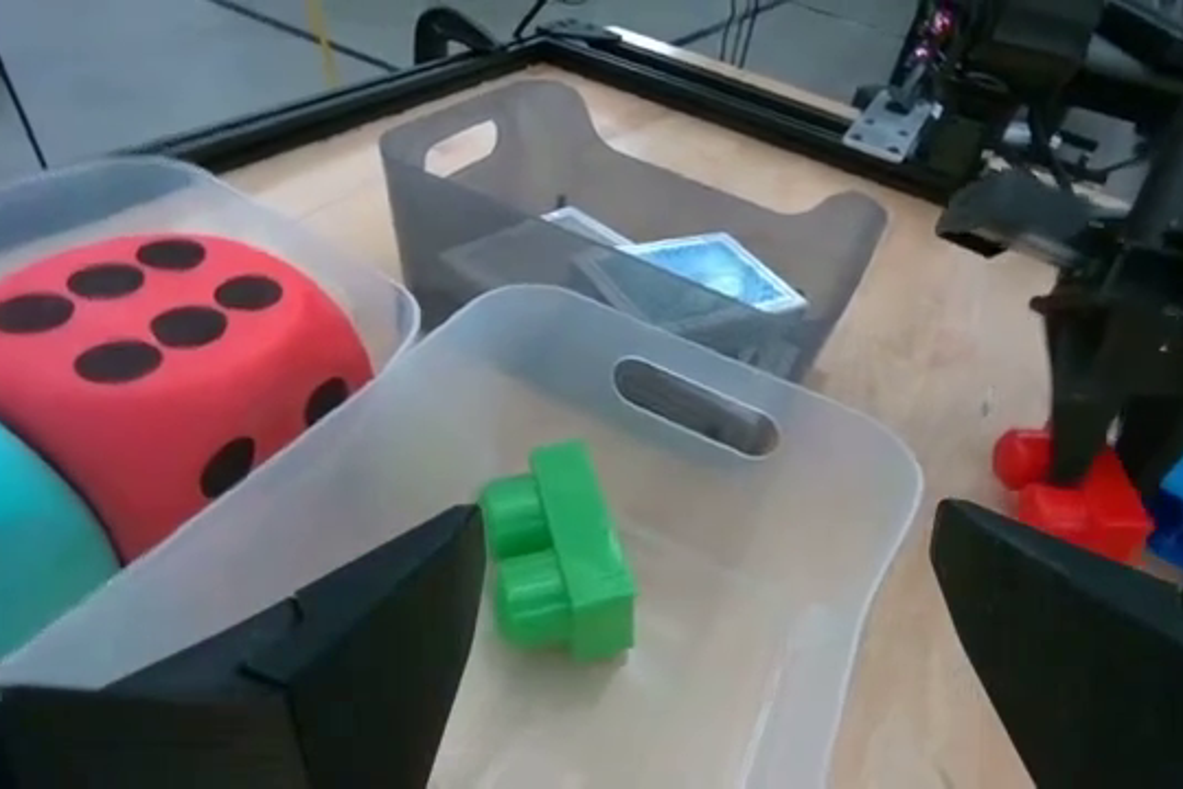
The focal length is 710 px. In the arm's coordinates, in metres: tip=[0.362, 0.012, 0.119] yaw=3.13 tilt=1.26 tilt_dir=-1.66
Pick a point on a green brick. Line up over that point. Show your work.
Green brick: at (559, 551)
Going straight down, the gripper lands: below the picture
Gap right in the picture ≈ -0.014 m
Gap up in the picture ≈ 0.061 m
Picture right, in the arm's axes = (cos(yaw), sin(yaw)) = (cos(3.13), sin(3.13)) = (-1.000, 0.012)
Picture up, in the arm's axes = (-sin(yaw), cos(yaw)) = (-0.012, -1.000)
Move = gap right × picture right + gap up × picture up = -0.014 × (-1.000, 0.012) + 0.061 × (-0.012, -1.000) = (0.013, -0.061) m
Goal = tip + move = (0.362, 0.012) + (0.013, -0.061) = (0.375, -0.049) m
Length of the move = √(0.013² + (-0.061)²) = 0.062 m
Lined up before moving (within 0.02 m)? 0.062 ≥ 0.02, so no
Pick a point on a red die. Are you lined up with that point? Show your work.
Red die: at (141, 362)
Going straight down, the gripper lands: below the picture
Gap right in the picture ≈ -0.122 m
Gap up in the picture ≈ 0.063 m
Picture right, in the arm's axes = (cos(yaw), sin(yaw)) = (cos(3.13), sin(3.13)) = (-1.000, 0.012)
Picture up, in the arm's axes = (-sin(yaw), cos(yaw)) = (-0.012, -1.000)
Move = gap right × picture right + gap up × picture up = -0.122 × (-1.000, 0.012) + 0.063 × (-0.012, -1.000) = (0.121, -0.064) m
Goal = tip + move = (0.362, 0.012) + (0.121, -0.064) = (0.483, -0.052) m
Length of the move = √(0.121² + (-0.064)²) = 0.137 m
Lined up (within 0.02 m)? 0.137 ≥ 0.02, so no
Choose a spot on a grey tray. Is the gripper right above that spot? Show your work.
Grey tray: at (461, 242)
Going straight down, the gripper lands: below the picture
Gap right in the picture ≈ -0.068 m
Gap up in the picture ≈ 0.183 m
Picture right, in the arm's axes = (cos(yaw), sin(yaw)) = (cos(3.13), sin(3.13)) = (-1.000, 0.012)
Picture up, in the arm's axes = (-sin(yaw), cos(yaw)) = (-0.012, -1.000)
Move = gap right × picture right + gap up × picture up = -0.068 × (-1.000, 0.012) + 0.183 × (-0.012, -1.000) = (0.066, -0.184) m
Goal = tip + move = (0.362, 0.012) + (0.066, -0.184) = (0.428, -0.172) m
Length of the move = √(0.066² + (-0.184)²) = 0.195 m
Lined up (within 0.02 m)? 0.195 ≥ 0.02, so no
